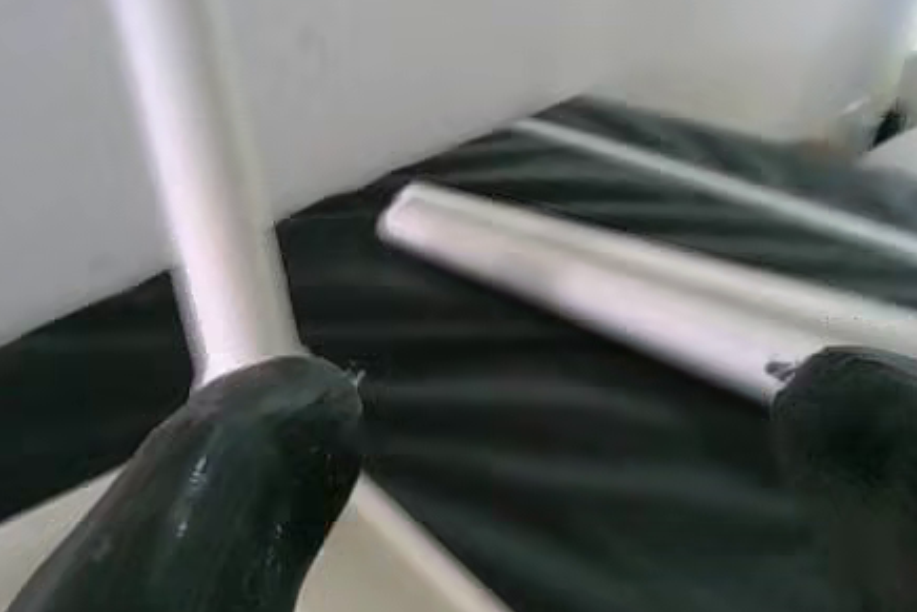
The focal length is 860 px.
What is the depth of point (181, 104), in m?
0.24
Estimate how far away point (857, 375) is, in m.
0.09
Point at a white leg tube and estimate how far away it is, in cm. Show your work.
Location: (162, 1)
Edges: (138, 115), (235, 92)
Span in pixels = sqrt((235 - 138)**2 + (115 - 92)**2) = 100 px
Actual span ~ 2.8 cm
Depth = focal length * actual span / span in pixels = 860 * 2.8 / 100 = 24.1 cm
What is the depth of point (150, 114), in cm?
24.3
